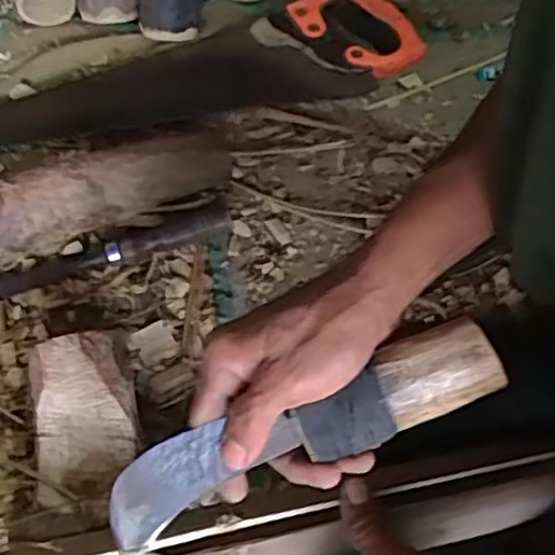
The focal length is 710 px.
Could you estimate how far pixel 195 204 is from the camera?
2.029ft

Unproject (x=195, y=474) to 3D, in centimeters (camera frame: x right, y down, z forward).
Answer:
(-4.6, 11.1, 41.1)

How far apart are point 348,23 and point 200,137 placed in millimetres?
229

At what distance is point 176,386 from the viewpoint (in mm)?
560

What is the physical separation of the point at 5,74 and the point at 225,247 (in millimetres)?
286

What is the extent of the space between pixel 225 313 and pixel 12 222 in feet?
0.599

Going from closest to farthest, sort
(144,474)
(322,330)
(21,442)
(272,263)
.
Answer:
(322,330)
(144,474)
(21,442)
(272,263)

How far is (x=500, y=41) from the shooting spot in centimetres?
74.1

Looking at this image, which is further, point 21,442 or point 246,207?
point 246,207

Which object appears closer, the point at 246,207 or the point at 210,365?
the point at 210,365

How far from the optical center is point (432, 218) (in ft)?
1.285

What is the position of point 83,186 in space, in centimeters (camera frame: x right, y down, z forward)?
(-15.4, -7.2, 55.9)

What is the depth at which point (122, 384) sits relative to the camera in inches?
19.90

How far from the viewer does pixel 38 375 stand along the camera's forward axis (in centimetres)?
49.5

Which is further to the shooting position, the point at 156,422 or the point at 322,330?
the point at 156,422

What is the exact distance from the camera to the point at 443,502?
0.470 metres

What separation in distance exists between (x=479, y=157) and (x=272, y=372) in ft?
0.547

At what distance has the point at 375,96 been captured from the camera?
696 millimetres

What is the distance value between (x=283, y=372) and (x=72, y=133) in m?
0.388

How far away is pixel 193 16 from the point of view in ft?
2.234

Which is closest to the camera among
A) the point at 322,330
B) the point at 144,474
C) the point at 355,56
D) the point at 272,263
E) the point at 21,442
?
the point at 322,330

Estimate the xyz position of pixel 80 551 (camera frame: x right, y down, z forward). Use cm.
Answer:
(-11.4, 15.7, 42.0)

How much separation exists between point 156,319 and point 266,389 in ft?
0.740
